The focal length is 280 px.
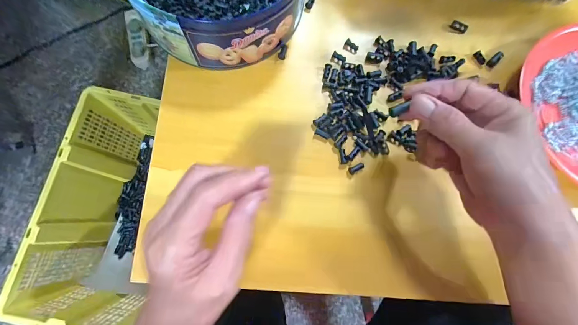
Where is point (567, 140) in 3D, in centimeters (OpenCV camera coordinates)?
(30.3, -2.4, 30.2)

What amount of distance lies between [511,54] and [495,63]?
19 millimetres

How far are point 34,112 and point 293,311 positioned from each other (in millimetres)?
1000

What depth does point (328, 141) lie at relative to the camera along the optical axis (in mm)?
296

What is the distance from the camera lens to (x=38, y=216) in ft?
1.798

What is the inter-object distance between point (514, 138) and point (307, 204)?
0.178m

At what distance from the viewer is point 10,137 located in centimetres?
82.9

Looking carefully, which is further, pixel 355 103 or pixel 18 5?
pixel 18 5

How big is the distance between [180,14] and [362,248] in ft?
1.057

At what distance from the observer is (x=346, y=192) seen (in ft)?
0.949

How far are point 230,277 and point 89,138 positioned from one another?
628mm

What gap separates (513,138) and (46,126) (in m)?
1.163

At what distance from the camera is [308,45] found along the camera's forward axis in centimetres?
31.6

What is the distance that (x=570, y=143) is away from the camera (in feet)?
0.989

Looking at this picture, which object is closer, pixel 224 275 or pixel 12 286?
pixel 224 275

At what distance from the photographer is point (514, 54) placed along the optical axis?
0.317 meters

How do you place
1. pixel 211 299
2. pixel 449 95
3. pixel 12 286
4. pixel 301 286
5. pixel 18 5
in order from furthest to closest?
pixel 18 5 → pixel 12 286 → pixel 301 286 → pixel 449 95 → pixel 211 299

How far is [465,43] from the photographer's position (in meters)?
0.325

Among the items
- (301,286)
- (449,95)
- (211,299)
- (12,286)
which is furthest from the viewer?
(12,286)

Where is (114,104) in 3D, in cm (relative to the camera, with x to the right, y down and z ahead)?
(-43.5, -14.3, 69.0)

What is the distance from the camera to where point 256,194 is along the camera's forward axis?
193 mm

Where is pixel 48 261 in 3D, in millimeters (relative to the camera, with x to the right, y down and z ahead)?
(-505, 208, 584)
